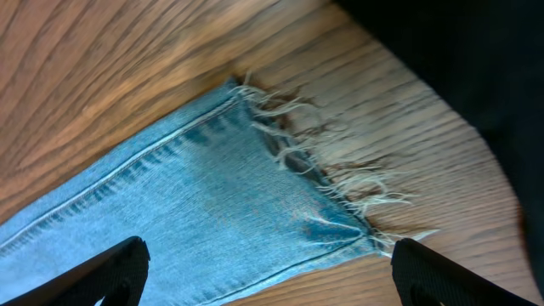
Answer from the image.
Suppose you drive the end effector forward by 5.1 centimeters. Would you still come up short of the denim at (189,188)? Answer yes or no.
yes
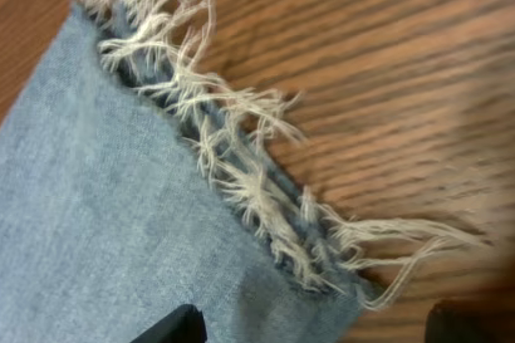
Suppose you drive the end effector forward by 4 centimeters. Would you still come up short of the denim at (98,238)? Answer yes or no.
yes
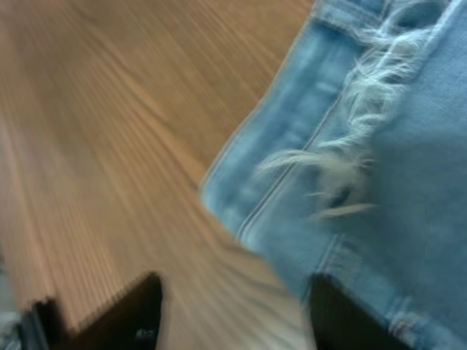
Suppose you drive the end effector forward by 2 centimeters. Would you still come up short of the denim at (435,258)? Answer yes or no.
yes
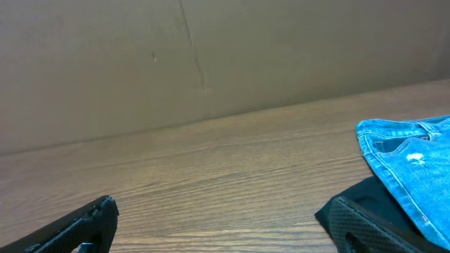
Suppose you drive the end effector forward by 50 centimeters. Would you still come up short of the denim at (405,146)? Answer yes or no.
no
